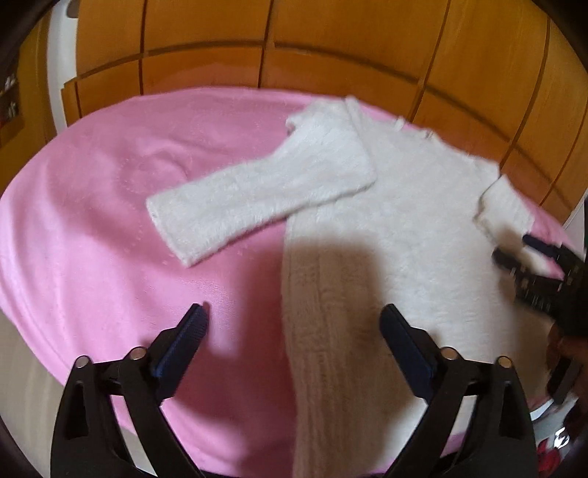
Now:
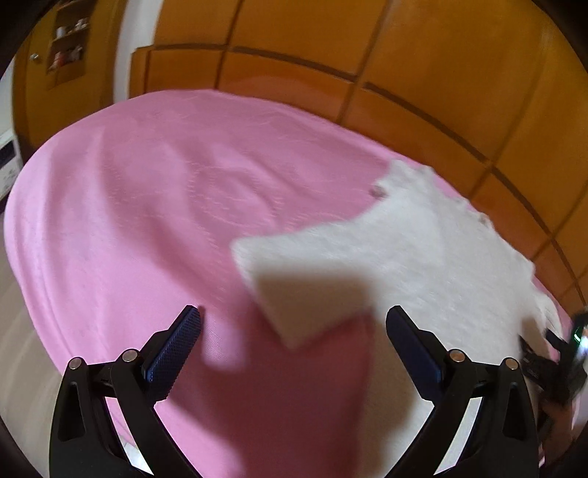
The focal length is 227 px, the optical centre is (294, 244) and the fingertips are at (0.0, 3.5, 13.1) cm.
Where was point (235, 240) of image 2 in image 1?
[147, 199]
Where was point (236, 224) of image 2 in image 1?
[155, 191]
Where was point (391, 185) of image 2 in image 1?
[302, 118]
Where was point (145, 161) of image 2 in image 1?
[83, 172]
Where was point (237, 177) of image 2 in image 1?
[157, 156]
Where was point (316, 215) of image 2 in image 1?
[228, 164]
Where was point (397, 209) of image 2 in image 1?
[308, 136]
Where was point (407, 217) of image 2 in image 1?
[321, 141]
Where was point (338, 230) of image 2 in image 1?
[246, 168]
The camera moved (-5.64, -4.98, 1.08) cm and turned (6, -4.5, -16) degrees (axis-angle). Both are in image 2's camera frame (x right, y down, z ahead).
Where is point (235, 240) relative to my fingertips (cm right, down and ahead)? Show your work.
Match in image 1: (147, 199)
Lens distortion: too large to triangulate
Estimated depth ≈ 17.9 cm
Right of the camera = (x − centre x) × depth / focal length = (235 − 294) × 17.9 / 227 = -4.7 cm
Down from the camera = (y − centre y) × depth / focal length = (240 − 244) × 17.9 / 227 = -0.3 cm
From the fingertips = (right, down, depth) − fingertips = (-4.7, -0.3, 17.9) − (0.0, 3.5, 13.1) = (-4.7, -3.8, 4.8) cm
Between the fingers? no
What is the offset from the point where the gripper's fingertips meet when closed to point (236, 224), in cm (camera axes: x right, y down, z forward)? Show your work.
Match in image 1: (155, 191)
Lens distortion: too large to triangulate
Estimated depth ≈ 19.5 cm
Right of the camera = (x − centre x) × depth / focal length = (236 − 294) × 19.5 / 227 = -5.0 cm
Down from the camera = (y − centre y) × depth / focal length = (224 − 244) × 19.5 / 227 = -1.7 cm
From the fingertips = (right, down, depth) − fingertips = (-5.0, -1.7, 19.5) − (0.0, 3.5, 13.1) = (-5.0, -5.2, 6.4) cm
Between the fingers? no
